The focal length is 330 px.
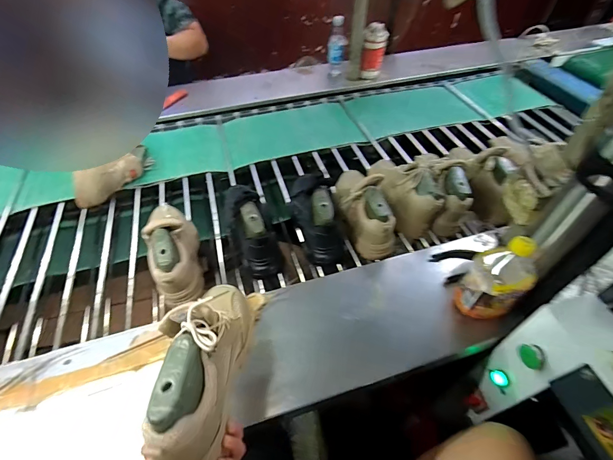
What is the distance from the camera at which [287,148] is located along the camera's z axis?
3.729 ft

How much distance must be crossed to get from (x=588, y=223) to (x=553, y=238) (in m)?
0.063

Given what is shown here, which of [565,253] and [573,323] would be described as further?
[565,253]

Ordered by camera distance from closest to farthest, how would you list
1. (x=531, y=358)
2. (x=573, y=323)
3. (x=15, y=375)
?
(x=573, y=323) → (x=531, y=358) → (x=15, y=375)

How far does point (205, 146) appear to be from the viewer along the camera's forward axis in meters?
1.186

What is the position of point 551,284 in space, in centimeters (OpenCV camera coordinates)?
(45.8, 10.1, 60.6)

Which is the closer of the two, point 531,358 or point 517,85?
point 531,358

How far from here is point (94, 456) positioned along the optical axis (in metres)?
0.538

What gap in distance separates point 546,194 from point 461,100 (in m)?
1.057

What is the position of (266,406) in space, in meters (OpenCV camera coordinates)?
(-0.071, 0.315, 0.580)

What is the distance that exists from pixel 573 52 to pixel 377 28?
1275 mm

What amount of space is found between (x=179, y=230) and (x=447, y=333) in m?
0.631

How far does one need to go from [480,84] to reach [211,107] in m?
1.301

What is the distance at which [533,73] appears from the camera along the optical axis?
1680 mm

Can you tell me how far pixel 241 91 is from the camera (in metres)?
1.435

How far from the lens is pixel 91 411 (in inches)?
22.78

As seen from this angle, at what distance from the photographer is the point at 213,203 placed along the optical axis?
100.0 cm

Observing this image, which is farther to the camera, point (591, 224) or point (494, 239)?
point (494, 239)

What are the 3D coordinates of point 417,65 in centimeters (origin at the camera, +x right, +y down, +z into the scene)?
(55.2, -81.8, 162.1)

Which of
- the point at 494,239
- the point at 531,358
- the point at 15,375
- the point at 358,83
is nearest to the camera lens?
the point at 531,358

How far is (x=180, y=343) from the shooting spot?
0.384 m

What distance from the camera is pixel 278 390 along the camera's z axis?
1.949ft

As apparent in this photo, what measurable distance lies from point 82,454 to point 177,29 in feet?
5.519
